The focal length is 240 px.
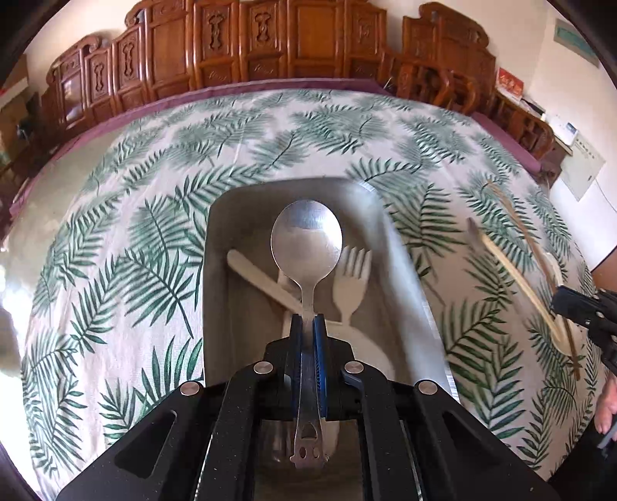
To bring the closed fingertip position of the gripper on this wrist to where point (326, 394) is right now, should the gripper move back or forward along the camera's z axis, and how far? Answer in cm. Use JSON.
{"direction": "back", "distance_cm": 6.0}

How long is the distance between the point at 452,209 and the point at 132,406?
37.9cm

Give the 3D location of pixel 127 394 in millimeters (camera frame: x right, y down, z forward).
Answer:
(-141, 104, 123)

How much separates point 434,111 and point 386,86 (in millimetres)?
552

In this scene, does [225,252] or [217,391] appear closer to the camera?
[217,391]

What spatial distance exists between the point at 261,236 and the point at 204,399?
14.8cm

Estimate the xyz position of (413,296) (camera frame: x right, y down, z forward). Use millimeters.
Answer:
(63, 20, 132)

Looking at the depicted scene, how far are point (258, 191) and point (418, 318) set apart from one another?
141 millimetres

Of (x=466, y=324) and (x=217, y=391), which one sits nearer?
(x=217, y=391)

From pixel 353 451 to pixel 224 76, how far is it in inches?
50.62

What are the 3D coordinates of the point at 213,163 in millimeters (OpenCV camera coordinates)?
(-122, -127, 270)

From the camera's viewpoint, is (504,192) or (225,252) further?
(504,192)

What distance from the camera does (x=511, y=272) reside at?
0.649 ft

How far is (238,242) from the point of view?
186 mm

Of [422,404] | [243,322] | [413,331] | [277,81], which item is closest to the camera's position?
[422,404]

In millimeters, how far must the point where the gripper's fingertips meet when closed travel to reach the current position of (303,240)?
50

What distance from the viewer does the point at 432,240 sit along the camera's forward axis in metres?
0.22

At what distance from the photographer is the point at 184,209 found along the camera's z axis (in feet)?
0.73

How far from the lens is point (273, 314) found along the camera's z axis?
0.550ft

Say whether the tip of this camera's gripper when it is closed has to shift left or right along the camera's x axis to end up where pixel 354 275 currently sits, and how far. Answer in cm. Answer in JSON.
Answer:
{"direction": "right", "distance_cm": 3.5}

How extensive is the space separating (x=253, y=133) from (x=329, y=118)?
0.449 ft

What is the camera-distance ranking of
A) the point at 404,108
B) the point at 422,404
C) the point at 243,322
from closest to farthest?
the point at 422,404 → the point at 243,322 → the point at 404,108

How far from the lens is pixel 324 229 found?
142mm

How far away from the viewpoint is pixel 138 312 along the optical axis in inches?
6.35

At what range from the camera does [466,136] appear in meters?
0.40

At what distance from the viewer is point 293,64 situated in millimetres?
819

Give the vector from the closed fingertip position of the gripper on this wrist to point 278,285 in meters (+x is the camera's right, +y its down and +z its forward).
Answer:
(-0.020, -0.018, 0.036)
